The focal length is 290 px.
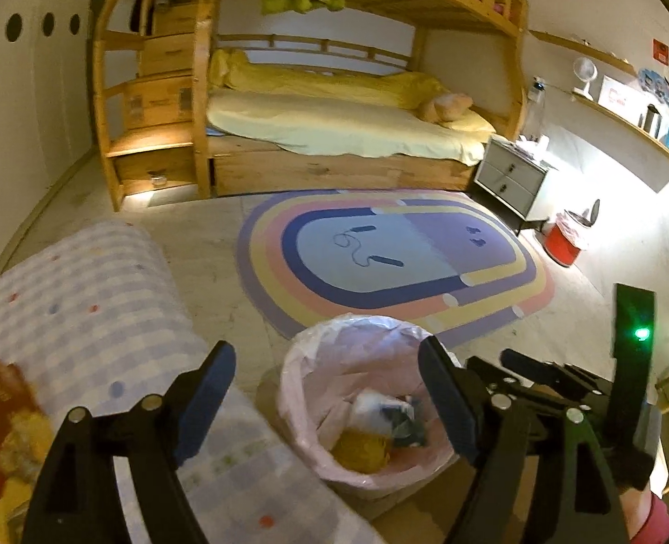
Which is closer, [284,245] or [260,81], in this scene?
[284,245]

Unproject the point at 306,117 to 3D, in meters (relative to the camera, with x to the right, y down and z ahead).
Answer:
(-0.115, -0.668, 1.103)

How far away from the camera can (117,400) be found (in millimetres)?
148

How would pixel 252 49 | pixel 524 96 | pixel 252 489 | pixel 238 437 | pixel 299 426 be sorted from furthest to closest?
pixel 252 49, pixel 524 96, pixel 299 426, pixel 238 437, pixel 252 489

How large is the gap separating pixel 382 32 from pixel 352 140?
6.120 ft

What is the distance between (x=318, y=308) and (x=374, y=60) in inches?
99.37

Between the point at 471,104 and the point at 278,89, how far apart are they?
1.477 meters

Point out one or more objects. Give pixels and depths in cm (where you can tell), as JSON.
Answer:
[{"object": "red bin", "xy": [565, 241], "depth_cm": 120.7}, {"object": "rainbow rug", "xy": [387, 255], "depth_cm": 103.9}, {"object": "pink bag", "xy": [313, 353], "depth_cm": 39.0}, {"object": "white milk carton", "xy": [373, 412]}, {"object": "checked tablecloth", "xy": [94, 311], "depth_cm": 19.8}]

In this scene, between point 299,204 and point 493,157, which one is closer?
point 299,204

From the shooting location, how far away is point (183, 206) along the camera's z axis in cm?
109.5

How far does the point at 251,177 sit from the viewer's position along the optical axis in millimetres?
1170

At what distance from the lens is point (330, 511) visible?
14.5 centimetres

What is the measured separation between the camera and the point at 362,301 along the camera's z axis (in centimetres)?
85.3

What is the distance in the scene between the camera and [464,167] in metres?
1.526

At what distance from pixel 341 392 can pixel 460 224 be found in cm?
112.9

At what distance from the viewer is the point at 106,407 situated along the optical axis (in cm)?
14.1

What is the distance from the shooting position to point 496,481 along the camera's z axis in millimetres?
45

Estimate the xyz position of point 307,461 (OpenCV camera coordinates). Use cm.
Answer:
(-2.8, 21.2, 26.9)
